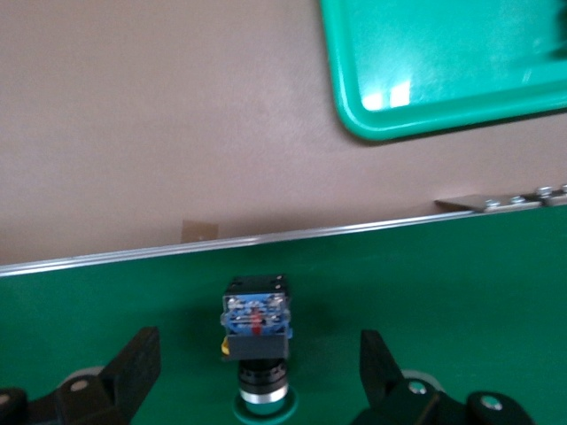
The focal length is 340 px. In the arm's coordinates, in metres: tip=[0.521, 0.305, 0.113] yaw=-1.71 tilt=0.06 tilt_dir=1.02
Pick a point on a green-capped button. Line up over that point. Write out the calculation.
Green-capped button: pixel (257, 341)
Where the gripper would land: (264, 334)
Gap right in the picture ≈ -0.004 m
Gap up in the picture ≈ -0.004 m
Picture right, in the arm's axes = (cos(yaw), sin(yaw)) = (cos(-1.71), sin(-1.71)) = (-0.139, -0.990)
Picture up, in the arm's axes = (-sin(yaw), cos(yaw)) = (0.990, -0.139)
Move = gap right · picture right + gap up · picture up = -0.004 · (-0.139, -0.990) + (-0.004) · (0.990, -0.139) = (-0.003, 0.005) m
Goal = tip + move = (0.521, 0.305) + (-0.003, 0.005) = (0.518, 0.310) m
Length of the move = √((-0.003)² + 0.005²) = 0.006 m
Lined up before the move (within 0.02 m)? 0.006 < 0.02, so yes
